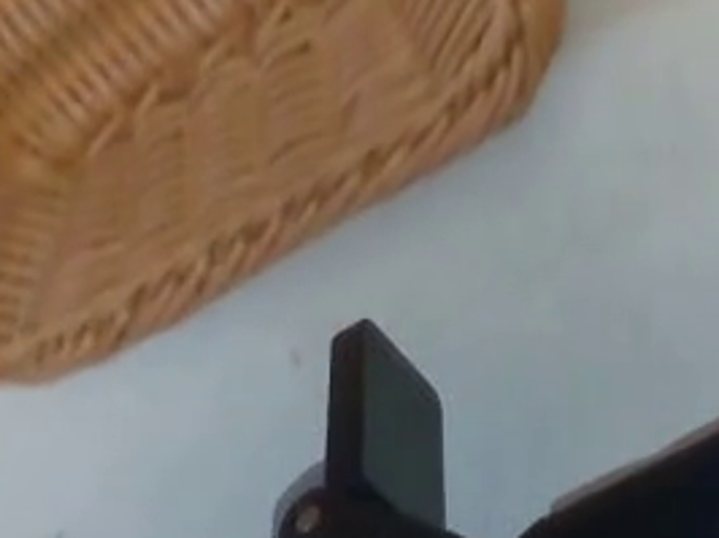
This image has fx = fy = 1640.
[INFO] distance between the surface at (447, 87) and the surface at (190, 528): 8.6 inches
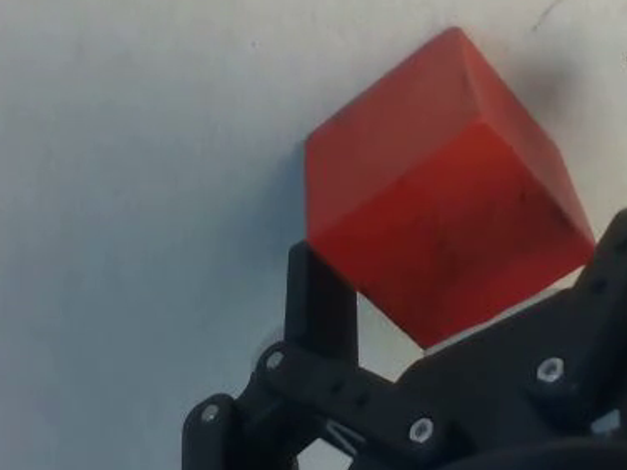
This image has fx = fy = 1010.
[INFO] distance between the surface at (439, 194) and the surface at (446, 137): 0.5 inches
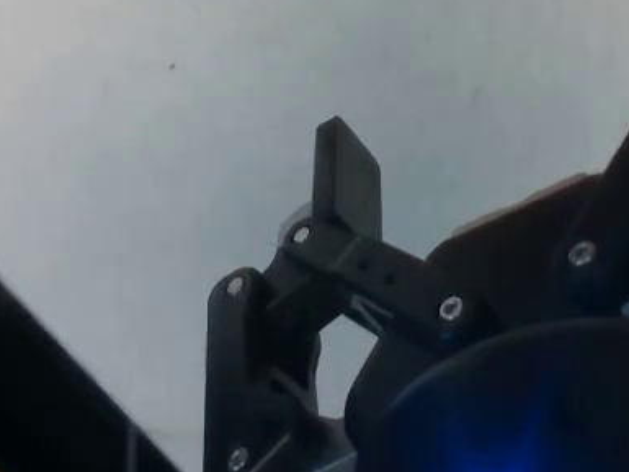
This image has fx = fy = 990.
[INFO] distance between the surface at (165, 115) and the surface at (517, 193): 6.8 inches
